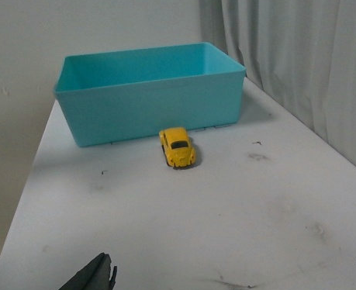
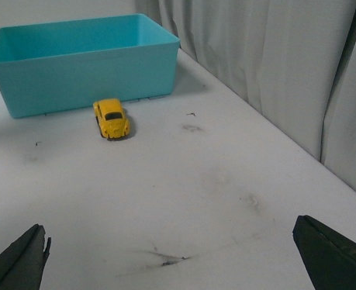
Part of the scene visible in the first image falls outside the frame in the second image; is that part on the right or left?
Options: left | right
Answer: left
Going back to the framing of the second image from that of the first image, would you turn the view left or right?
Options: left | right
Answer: right
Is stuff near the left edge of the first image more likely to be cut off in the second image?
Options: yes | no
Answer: yes
